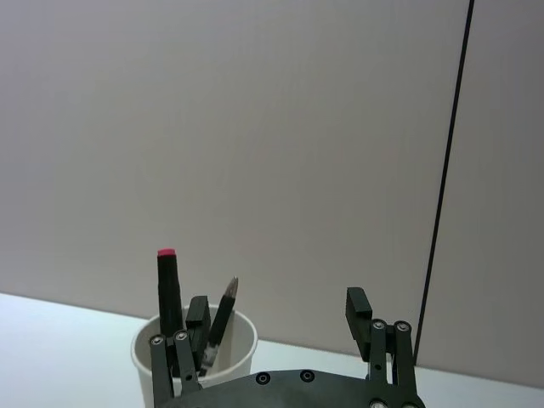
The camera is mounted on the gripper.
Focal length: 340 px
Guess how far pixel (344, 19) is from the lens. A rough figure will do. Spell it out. thirty-two centimetres
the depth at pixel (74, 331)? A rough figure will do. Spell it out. forty-two centimetres
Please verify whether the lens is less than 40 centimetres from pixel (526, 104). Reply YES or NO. YES
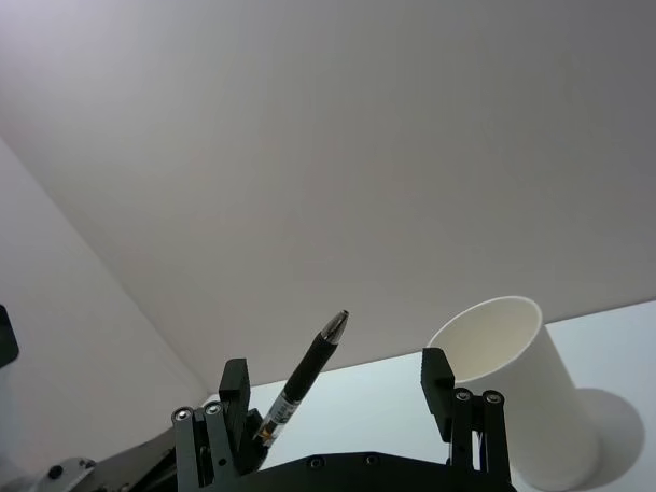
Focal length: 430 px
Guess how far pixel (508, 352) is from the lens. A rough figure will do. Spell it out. thirty-three centimetres
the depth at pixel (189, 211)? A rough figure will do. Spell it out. sixty-four centimetres
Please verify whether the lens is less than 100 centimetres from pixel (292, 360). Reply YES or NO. YES
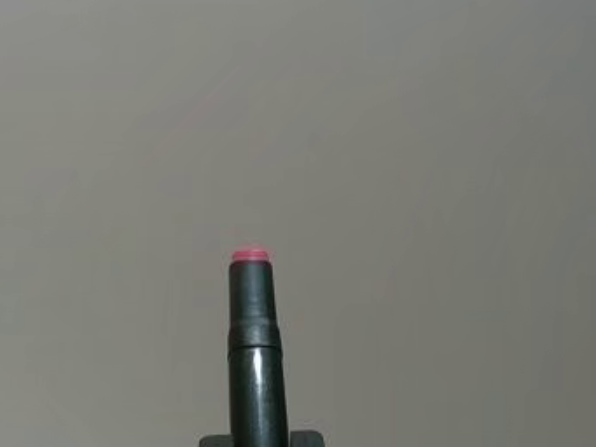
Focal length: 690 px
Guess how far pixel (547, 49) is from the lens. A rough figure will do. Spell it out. thirty-two centimetres
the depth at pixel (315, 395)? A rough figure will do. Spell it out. thirty-five centimetres
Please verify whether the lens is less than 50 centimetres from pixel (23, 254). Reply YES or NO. YES
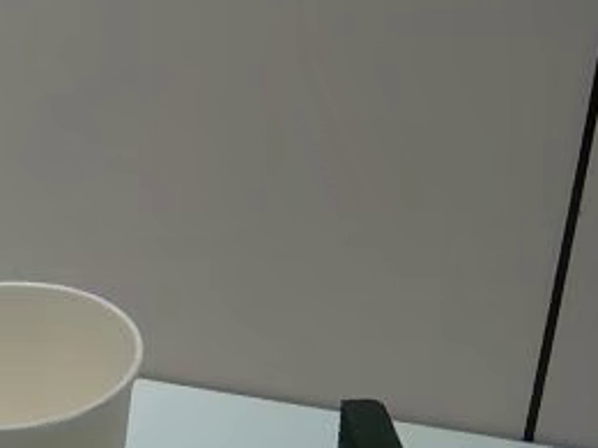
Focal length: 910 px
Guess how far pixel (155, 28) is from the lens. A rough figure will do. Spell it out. forty centimetres
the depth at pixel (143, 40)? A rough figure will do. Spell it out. forty-one centimetres
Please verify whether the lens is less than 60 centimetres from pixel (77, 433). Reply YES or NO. YES
